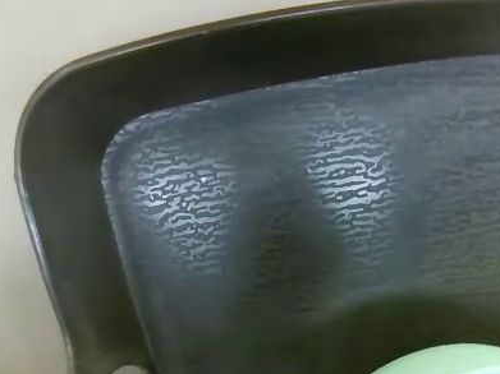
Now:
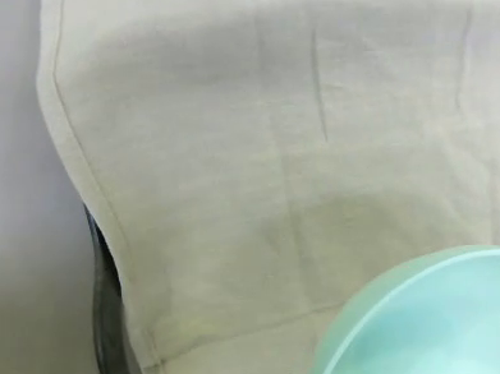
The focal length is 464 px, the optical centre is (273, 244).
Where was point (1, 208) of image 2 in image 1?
out of view
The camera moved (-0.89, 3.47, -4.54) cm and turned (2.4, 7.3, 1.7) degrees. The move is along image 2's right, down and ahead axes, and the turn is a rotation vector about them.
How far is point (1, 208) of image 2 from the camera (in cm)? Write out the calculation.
In image 1: out of view, so can't triangulate
Estimated depth: about 17.4 cm
